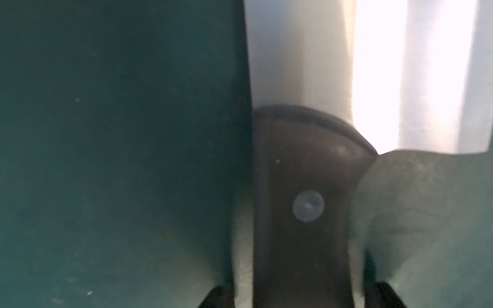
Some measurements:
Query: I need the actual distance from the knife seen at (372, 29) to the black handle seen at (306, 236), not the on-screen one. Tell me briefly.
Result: Looks like 0.05 m.
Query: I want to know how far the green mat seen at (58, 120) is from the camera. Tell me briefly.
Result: The camera is 0.09 m from the green mat seen at (58, 120).
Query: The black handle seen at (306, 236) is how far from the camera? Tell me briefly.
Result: That's 0.07 m.
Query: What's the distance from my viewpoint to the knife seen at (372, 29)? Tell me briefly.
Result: Roughly 0.07 m.
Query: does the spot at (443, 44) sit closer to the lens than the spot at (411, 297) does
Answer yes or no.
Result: Yes.
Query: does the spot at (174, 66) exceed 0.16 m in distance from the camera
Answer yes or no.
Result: No.
